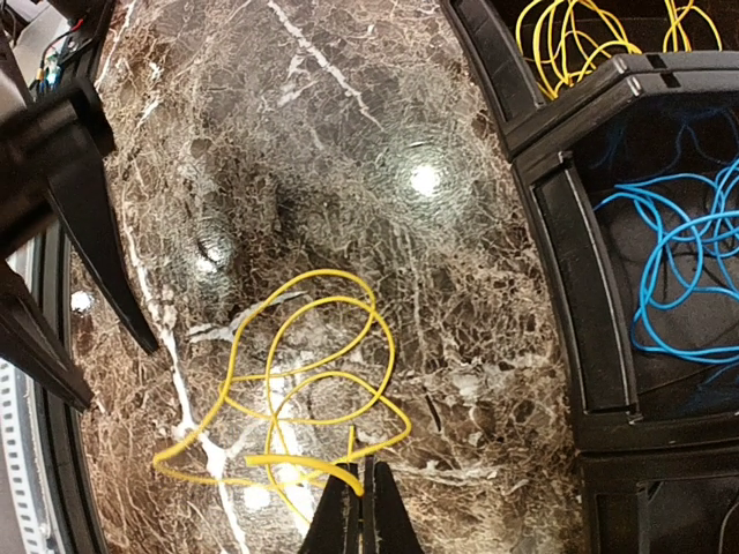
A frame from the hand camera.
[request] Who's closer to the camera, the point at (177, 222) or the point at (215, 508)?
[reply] point at (215, 508)
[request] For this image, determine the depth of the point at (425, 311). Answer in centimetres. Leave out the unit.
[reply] 17.8
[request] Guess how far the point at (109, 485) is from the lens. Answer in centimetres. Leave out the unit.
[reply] 19.4
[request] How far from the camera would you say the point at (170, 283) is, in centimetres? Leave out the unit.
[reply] 21.4
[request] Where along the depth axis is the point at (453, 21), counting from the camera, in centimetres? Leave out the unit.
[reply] 17.9
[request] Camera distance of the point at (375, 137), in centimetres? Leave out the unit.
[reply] 20.5
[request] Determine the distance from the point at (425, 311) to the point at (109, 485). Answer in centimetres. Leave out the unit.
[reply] 22.3
